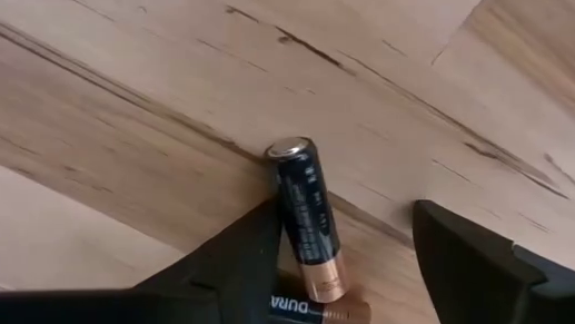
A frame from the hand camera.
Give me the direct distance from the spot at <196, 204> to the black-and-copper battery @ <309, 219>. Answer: Best guess: 3.2 cm.
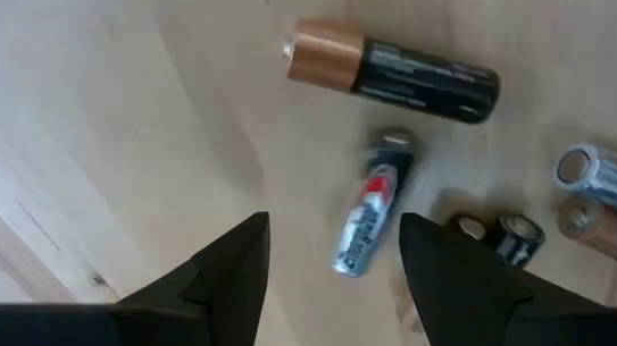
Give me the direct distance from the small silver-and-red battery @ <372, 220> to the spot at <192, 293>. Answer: Best guess: 6.2 cm.
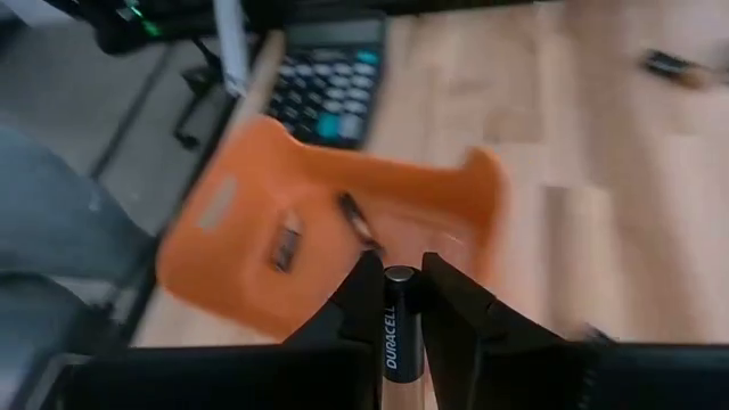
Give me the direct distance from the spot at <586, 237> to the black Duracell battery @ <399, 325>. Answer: Best guess: 22.0 cm.
